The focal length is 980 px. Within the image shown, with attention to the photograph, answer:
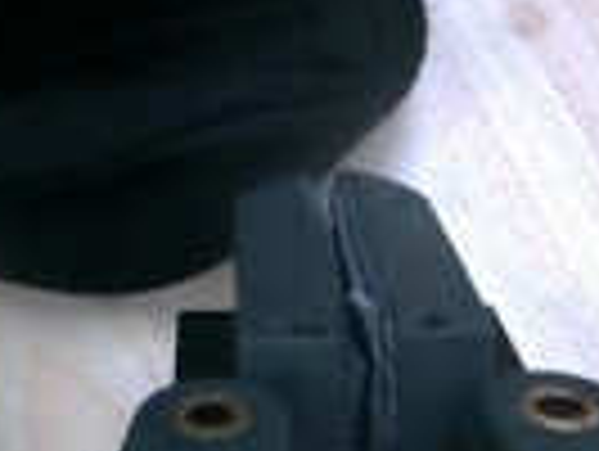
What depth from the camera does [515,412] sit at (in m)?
0.057

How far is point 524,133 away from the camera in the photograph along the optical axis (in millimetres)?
136

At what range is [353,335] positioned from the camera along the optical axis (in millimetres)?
65

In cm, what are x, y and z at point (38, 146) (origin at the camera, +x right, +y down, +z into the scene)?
(-2.7, -0.8, 10.1)

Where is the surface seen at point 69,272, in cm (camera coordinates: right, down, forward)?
(-2.8, 0.6, 11.6)

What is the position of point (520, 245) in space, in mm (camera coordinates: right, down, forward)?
(29, 3, 130)

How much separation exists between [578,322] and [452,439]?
68 millimetres

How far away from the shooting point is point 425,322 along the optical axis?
63 millimetres

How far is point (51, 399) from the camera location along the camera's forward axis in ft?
0.398

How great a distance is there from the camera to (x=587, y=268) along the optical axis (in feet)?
0.424

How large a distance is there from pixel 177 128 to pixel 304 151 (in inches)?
0.74

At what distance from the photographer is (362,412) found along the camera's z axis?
6.4 centimetres

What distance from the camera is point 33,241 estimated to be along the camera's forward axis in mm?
111

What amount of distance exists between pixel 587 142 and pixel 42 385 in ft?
0.260

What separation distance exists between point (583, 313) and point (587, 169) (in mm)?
20

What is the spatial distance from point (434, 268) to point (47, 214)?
0.054 metres

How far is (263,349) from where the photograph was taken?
6.1 centimetres
